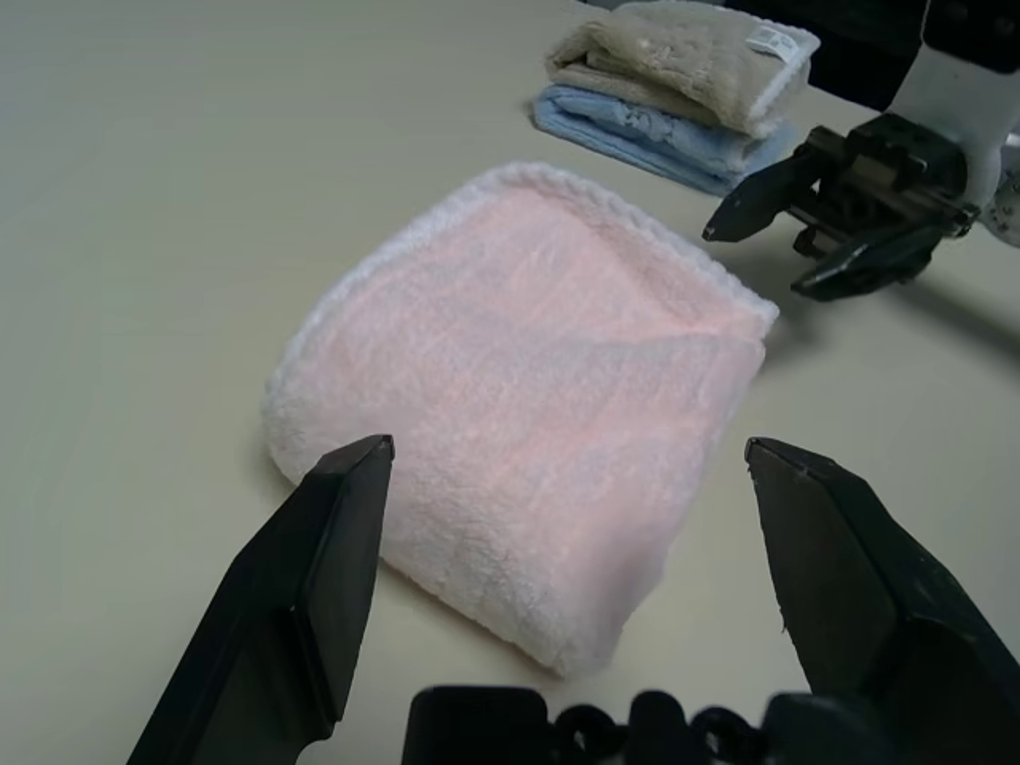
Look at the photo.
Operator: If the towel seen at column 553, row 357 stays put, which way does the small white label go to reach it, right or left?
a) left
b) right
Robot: a
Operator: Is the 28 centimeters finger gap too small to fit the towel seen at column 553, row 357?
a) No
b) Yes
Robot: a
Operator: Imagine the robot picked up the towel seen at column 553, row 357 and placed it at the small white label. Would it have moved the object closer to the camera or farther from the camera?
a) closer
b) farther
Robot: b
